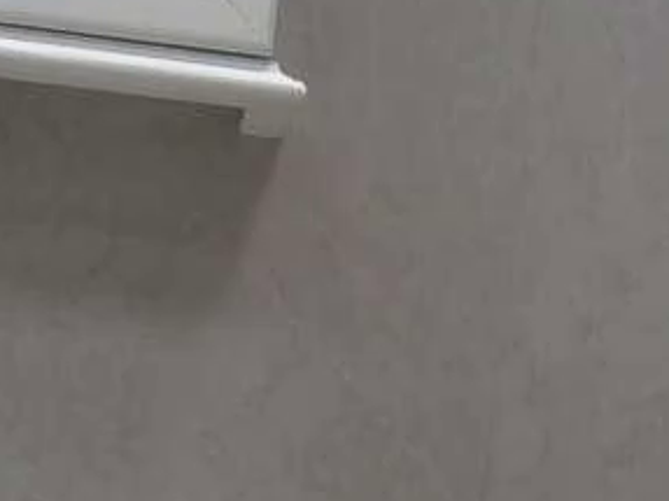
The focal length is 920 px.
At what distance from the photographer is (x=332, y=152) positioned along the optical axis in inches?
22.87

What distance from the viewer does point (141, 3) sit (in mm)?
467

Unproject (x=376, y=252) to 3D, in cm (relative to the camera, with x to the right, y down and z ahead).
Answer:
(2.6, 0.2, 58.4)

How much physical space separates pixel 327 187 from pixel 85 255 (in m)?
0.157

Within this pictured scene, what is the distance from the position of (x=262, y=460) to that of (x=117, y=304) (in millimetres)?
135

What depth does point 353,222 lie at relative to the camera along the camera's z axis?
0.582m

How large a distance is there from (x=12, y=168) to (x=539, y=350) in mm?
352

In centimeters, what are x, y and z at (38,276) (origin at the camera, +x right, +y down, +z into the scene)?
(-18.4, 1.6, 56.1)

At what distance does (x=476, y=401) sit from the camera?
0.590 metres

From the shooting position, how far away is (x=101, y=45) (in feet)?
1.530

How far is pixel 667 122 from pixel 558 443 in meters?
0.221

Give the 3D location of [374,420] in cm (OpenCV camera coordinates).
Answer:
(2.5, 11.1, 58.3)

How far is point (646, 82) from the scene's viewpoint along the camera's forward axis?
1.977 ft

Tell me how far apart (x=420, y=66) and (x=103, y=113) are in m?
0.199

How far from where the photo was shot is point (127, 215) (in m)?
0.567

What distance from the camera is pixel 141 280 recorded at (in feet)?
1.864

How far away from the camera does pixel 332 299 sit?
0.581m

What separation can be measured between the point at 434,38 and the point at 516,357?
20.9 cm
